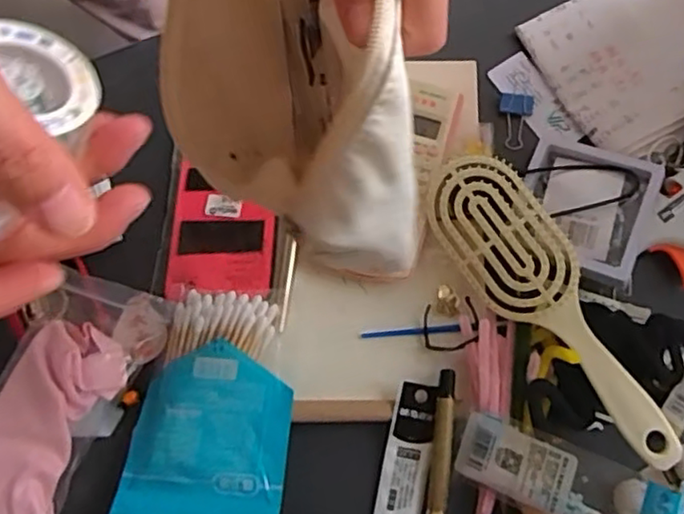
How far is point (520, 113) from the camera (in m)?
0.492
